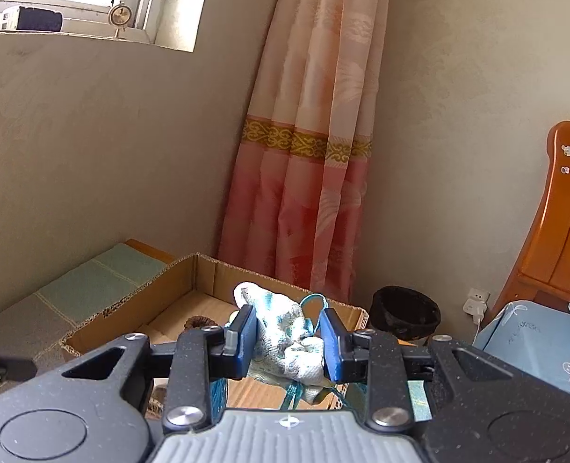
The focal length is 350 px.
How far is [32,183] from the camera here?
37.9 cm

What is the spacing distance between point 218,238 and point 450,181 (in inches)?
31.11

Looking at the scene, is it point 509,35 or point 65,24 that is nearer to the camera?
point 65,24

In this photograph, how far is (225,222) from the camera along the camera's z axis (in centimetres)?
94.7

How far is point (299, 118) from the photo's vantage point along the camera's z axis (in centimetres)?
82.2

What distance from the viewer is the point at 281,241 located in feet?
3.005

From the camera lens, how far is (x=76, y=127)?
422 millimetres

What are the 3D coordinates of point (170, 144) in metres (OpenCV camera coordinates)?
(-0.226, -0.172, 0.649)

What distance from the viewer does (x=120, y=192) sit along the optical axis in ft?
1.838

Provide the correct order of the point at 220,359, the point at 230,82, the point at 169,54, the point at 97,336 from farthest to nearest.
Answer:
the point at 230,82
the point at 169,54
the point at 97,336
the point at 220,359

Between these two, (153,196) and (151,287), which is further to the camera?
(153,196)

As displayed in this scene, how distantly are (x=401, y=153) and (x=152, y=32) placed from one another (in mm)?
873

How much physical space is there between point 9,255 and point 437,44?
1.267 meters

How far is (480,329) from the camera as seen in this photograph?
3.695 feet

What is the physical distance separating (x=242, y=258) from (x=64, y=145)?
2.004 feet

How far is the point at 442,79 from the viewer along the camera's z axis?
1.005 meters

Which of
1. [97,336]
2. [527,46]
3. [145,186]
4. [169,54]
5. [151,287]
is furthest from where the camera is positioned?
[527,46]

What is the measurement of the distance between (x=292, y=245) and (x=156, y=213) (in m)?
0.378

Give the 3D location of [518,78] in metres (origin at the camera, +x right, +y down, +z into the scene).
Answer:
(0.785, -0.519, 0.896)

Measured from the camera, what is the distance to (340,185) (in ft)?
2.957

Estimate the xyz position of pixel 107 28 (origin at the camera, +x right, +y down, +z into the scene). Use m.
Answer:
(-0.301, -0.344, 0.461)

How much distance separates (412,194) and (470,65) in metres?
0.509

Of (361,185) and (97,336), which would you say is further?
(361,185)
